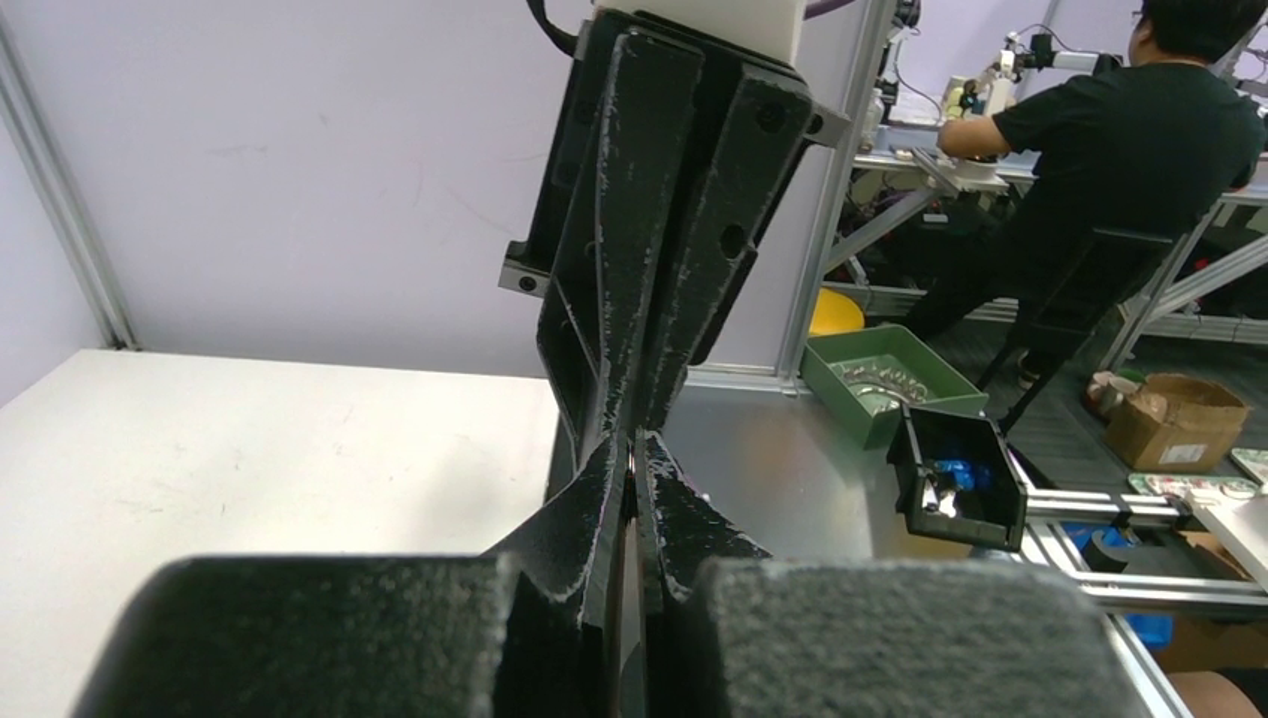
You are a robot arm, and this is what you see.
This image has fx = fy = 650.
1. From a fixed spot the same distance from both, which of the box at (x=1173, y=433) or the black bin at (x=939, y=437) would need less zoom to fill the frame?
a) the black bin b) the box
b
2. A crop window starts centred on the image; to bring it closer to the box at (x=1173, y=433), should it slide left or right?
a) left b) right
b
